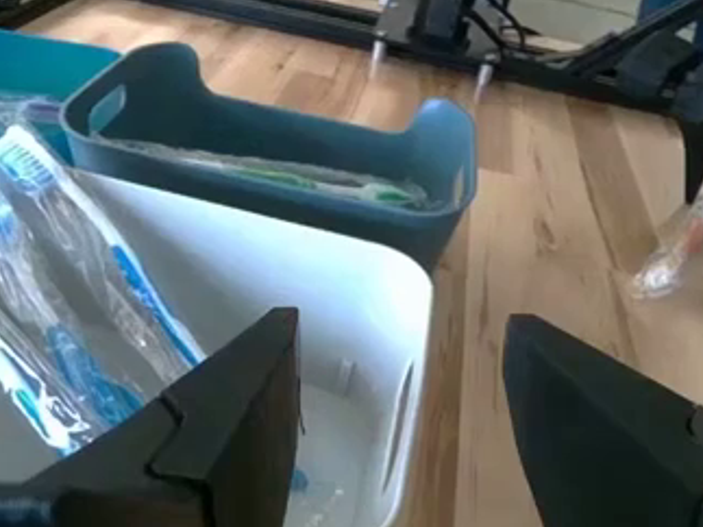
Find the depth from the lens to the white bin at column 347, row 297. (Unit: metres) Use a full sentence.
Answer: Looking through the camera, the white bin at column 347, row 297 is about 0.295 metres away.
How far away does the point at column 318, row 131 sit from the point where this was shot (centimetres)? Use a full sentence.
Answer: The estimated depth of the point at column 318, row 131 from the camera is 44.0 centimetres.
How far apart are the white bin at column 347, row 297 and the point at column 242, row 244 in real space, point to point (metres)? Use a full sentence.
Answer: Taking depth into account, the white bin at column 347, row 297 and the point at column 242, row 244 are 0.048 metres apart.
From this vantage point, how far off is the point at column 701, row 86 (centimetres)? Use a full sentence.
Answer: From the viewpoint of this photo, the point at column 701, row 86 is 43.3 centimetres away.
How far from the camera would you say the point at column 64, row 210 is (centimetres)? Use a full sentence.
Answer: Looking through the camera, the point at column 64, row 210 is about 27.9 centimetres away.
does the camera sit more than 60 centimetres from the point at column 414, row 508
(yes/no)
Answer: No.
